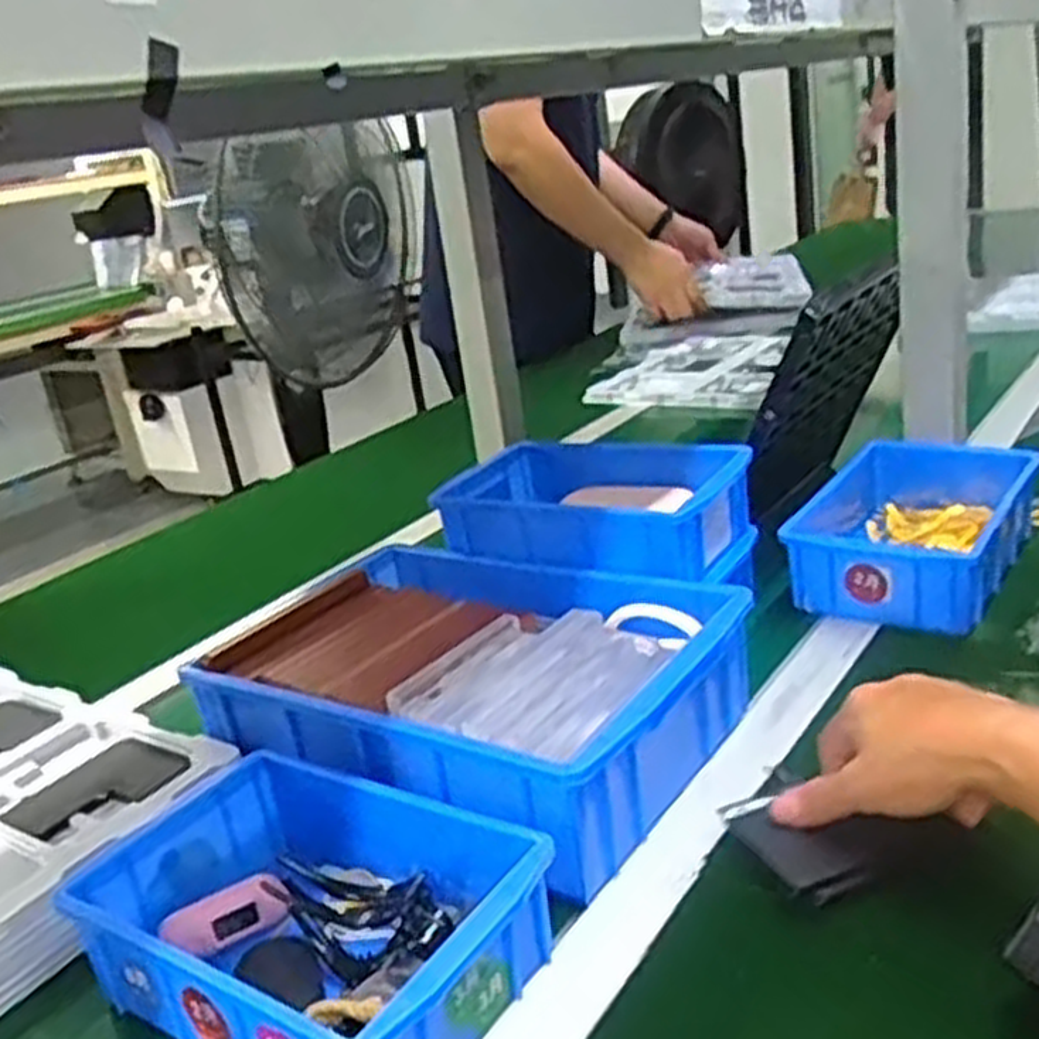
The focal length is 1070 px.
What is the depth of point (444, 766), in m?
0.617
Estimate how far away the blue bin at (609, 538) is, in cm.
77.5
